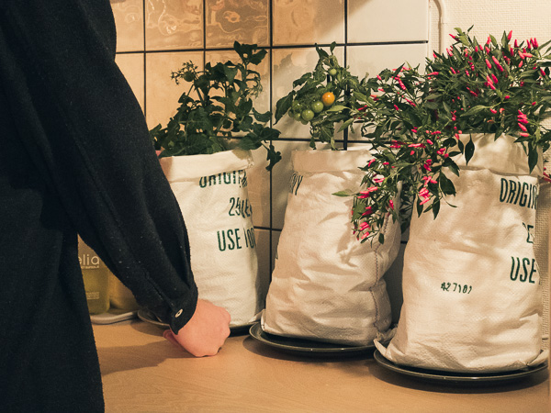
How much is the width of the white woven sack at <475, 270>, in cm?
Approx. 18 cm
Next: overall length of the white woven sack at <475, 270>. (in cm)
Approx. 31 cm
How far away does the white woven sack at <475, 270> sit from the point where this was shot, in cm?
Approx. 123 cm
